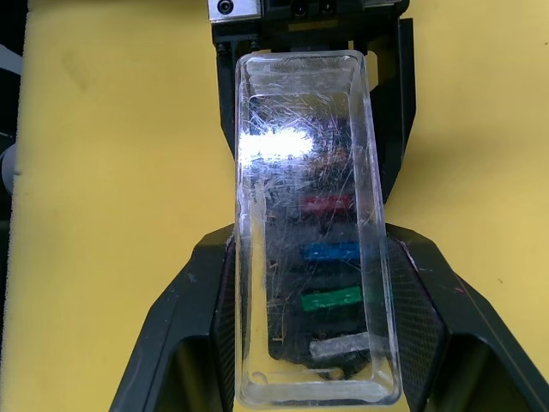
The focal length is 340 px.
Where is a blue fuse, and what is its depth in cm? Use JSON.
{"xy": [317, 252], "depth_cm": 9.0}
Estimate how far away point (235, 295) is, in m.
0.082
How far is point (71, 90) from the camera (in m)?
0.172
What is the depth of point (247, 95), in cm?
10.2
